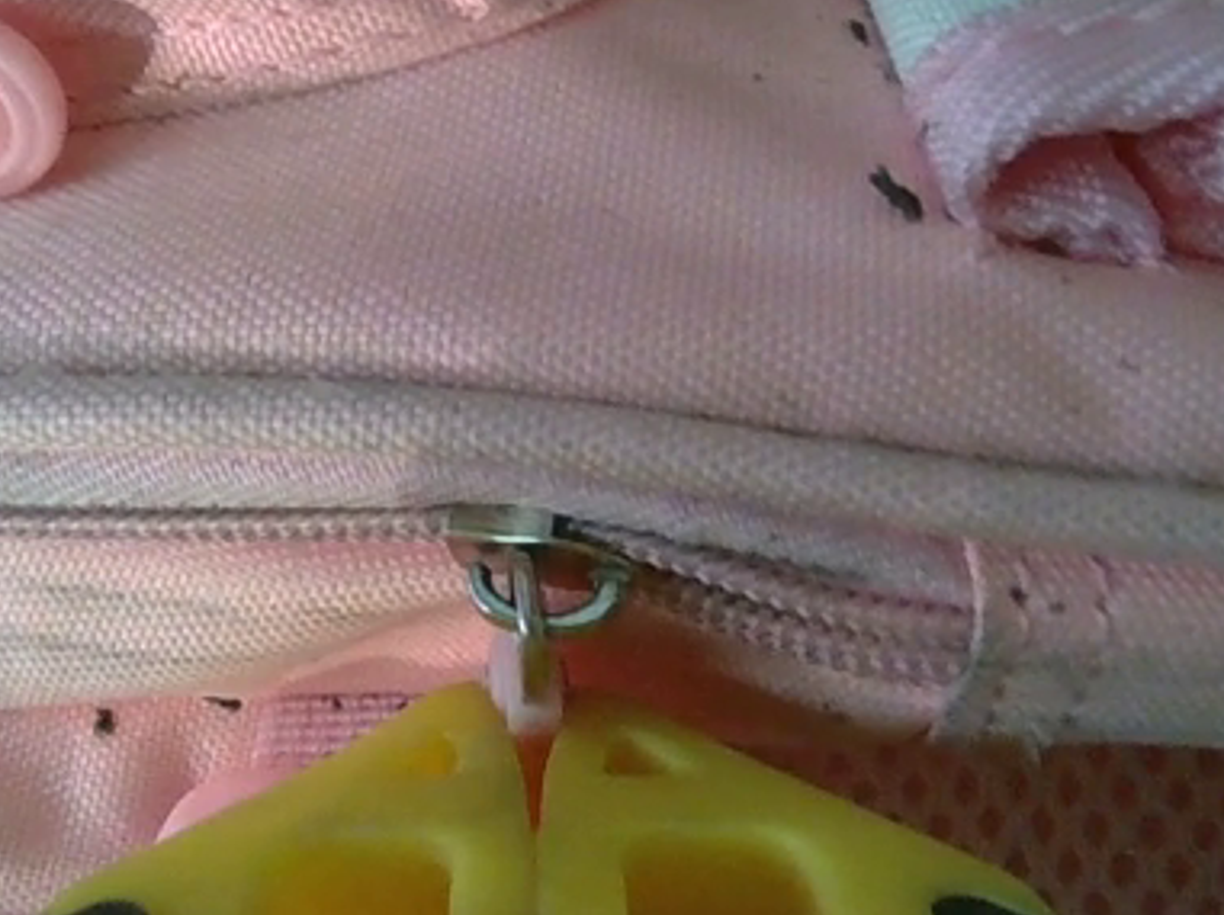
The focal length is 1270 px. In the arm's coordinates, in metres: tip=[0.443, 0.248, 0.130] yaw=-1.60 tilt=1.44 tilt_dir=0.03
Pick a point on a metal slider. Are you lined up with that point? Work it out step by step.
Metal slider: at (525, 563)
Spot straight below the gripper: (531, 767)
Error right in the image ≈ 0.008 m
Error up in the image ≈ 0.003 m
Image right, in the arm's axes = (cos(yaw), sin(yaw)) = (cos(-1.60), sin(-1.60)) = (-0.029, -1.000)
Image up, in the arm's axes = (-sin(yaw), cos(yaw)) = (1.000, -0.029)
Move = error right × image right + error up × image up = 0.008 × (-0.029, -1.000) + 0.003 × (1.000, -0.029) = (0.003, -0.008) m
Goal = tip + move = (0.443, 0.248) + (0.003, -0.008) = (0.446, 0.240) m
Distance to move = √(0.003² + (-0.008)²) = 0.009 m
Lined up (within 0.02 m)? 0.009 < 0.02, so yes
